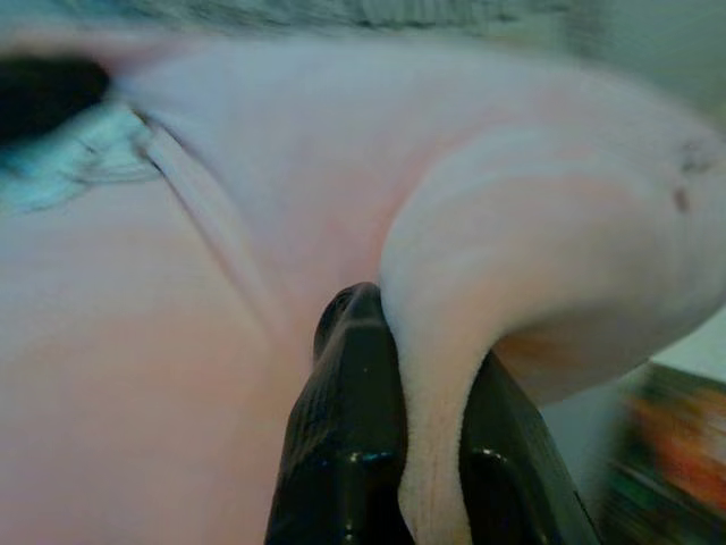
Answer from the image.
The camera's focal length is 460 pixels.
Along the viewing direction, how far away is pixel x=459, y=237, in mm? Approximately 79 millimetres.
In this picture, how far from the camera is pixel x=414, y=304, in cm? It's roughly 7.0 centimetres from the lens.
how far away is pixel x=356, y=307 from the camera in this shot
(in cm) Estimated at 7.5 centimetres.
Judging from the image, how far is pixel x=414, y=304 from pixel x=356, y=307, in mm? It's about 10 millimetres.
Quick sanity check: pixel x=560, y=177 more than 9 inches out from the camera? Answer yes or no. No.
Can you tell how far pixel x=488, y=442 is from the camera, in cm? Maybe 5.6 centimetres.
